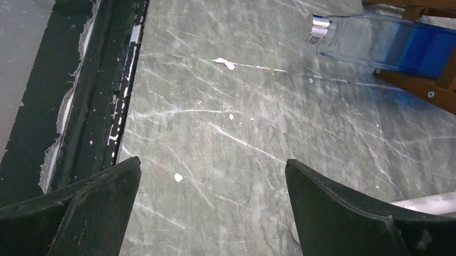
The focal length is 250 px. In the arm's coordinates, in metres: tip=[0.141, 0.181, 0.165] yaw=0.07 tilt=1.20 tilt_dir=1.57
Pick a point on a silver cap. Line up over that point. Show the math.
Silver cap: at (317, 23)
Going straight down, the gripper lands at: (193, 191)
Offset right in the picture ~ 0.138 m
Offset up in the picture ~ 0.197 m
Picture right, in the arm's axes = (cos(yaw), sin(yaw)) = (cos(0.07), sin(0.07)) = (0.998, 0.070)
Picture up, in the arm's axes = (-sin(yaw), cos(yaw)) = (-0.070, 0.998)
Move = offset right * picture right + offset up * picture up = 0.138 * (0.998, 0.070) + 0.197 * (-0.070, 0.998) = (0.124, 0.206) m
New position = tip + move = (0.141, 0.181) + (0.124, 0.206) = (0.265, 0.387) m
Distance to move = sqrt(0.124**2 + 0.206**2) = 0.240 m
Lined up to begin with (within 0.02 m)? 0.240 >= 0.02, so no
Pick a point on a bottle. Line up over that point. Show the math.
Bottle: at (382, 41)
Going straight down, the gripper lands at: (193, 191)
Offset right in the picture ~ 0.226 m
Offset up in the picture ~ 0.183 m
Picture right, in the arm's axes = (cos(yaw), sin(yaw)) = (cos(0.07), sin(0.07)) = (0.998, 0.070)
Picture up, in the arm's axes = (-sin(yaw), cos(yaw)) = (-0.070, 0.998)
Move = offset right * picture right + offset up * picture up = 0.226 * (0.998, 0.070) + 0.183 * (-0.070, 0.998) = (0.213, 0.198) m
New position = tip + move = (0.141, 0.181) + (0.213, 0.198) = (0.354, 0.379) m
Distance to move = sqrt(0.213**2 + 0.198**2) = 0.291 m
Lined up to begin with (within 0.02 m)? 0.291 >= 0.02, so no
